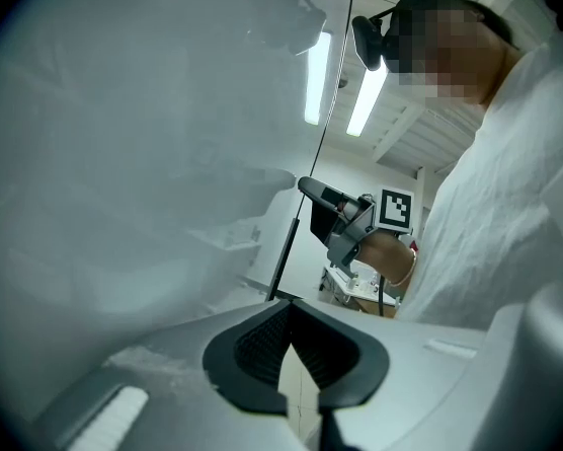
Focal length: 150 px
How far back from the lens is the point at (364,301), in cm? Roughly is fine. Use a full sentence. The point at (364,301) lies at roughly 104cm from the camera.
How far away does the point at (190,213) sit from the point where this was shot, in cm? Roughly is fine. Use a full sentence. Relative to the camera, the point at (190,213) sits at a depth of 7cm.
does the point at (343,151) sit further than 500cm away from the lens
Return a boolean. false
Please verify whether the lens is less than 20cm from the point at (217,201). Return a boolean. true
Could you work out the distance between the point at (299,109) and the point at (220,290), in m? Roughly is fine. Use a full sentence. The segment joining the point at (299,109) and the point at (220,290) has a length of 0.24m.
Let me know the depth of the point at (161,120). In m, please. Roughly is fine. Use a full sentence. The z-distance from the camera to the point at (161,120) is 0.04m.
